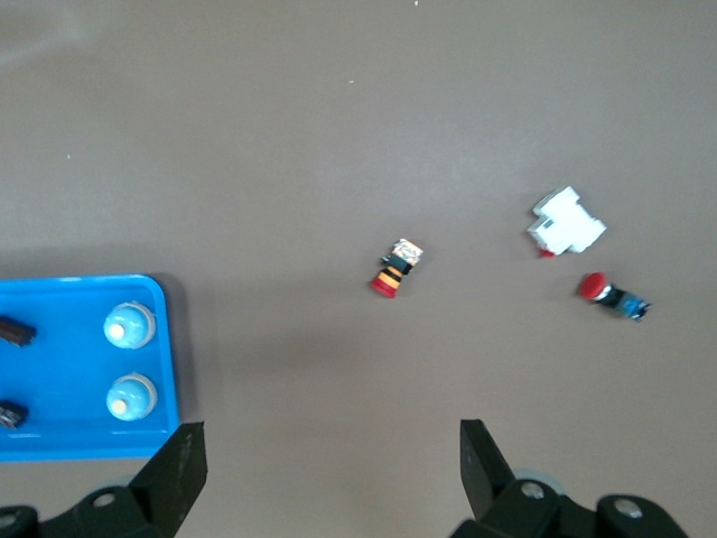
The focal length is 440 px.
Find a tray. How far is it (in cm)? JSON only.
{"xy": [61, 376], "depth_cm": 64.0}
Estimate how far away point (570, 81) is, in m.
0.56
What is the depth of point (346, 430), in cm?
63.0
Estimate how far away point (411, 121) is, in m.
0.57
